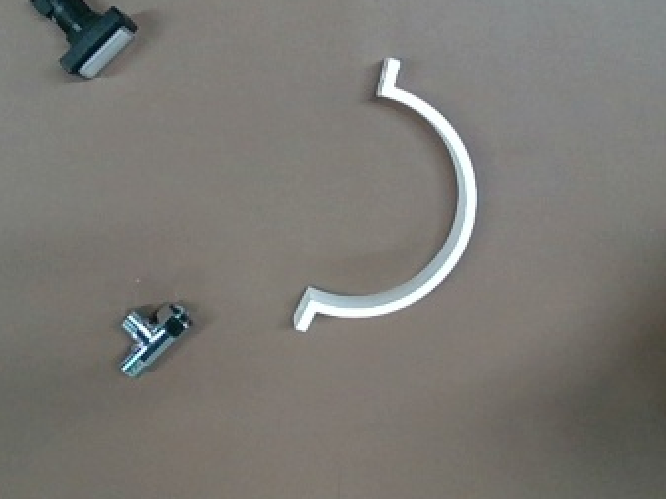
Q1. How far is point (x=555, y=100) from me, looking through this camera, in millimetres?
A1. 536

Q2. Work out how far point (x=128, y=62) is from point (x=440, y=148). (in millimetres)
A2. 219

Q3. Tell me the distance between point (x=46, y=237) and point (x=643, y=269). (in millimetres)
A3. 425

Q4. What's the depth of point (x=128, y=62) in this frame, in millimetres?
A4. 505

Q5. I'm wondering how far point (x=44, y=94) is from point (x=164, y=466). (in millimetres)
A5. 281

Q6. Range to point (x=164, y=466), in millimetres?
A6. 569

